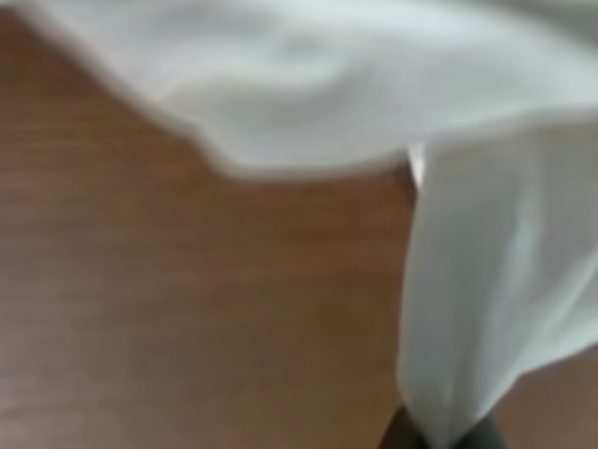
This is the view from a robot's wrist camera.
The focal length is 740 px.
**Camera distance of the point at column 560, row 253? Report lengths in mm. Number only.**
186

**What's the spatial distance between the white garment at column 495, row 183 and the point at column 560, row 253? Report lengths in mm. Number only.**
26

**For the point at column 287, row 447 and the white garment at column 495, row 183, how much farther from the camera is the first? Report lengths in mm. Number only.**
39

**What's the depth of the point at column 256, row 420 in this frame? Report lengths in mm. Number only.**
221

